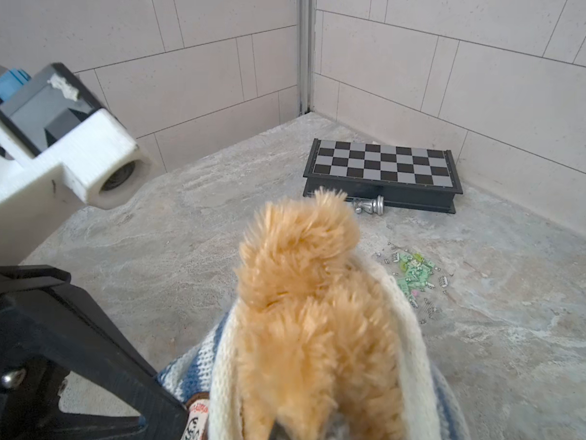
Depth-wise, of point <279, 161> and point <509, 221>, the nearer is point <509, 221>.
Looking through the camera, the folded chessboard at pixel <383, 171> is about 0.534 m away.
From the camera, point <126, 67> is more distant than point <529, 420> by 0.269 m.
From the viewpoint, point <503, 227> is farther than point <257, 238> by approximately 0.376 m.
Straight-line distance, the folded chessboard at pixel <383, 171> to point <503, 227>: 0.198 m.
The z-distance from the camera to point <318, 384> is 0.077 m.
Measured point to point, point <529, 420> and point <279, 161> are 0.508 m apart.
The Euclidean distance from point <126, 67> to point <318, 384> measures 0.633 m.
